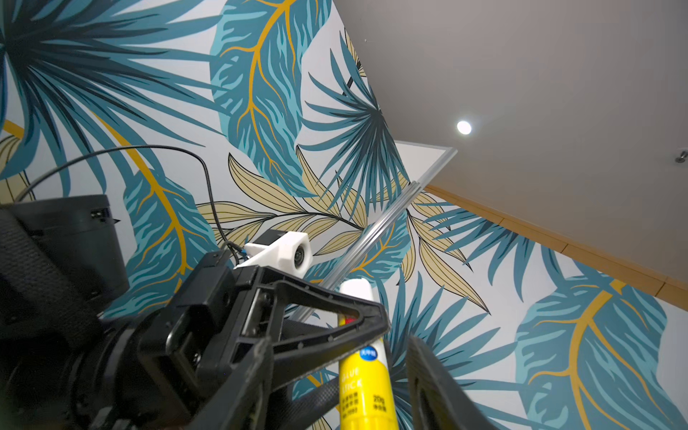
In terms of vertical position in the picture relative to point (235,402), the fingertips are further up.
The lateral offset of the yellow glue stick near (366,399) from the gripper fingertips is 0.011 meters to the right.
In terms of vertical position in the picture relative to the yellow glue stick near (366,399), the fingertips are further up.
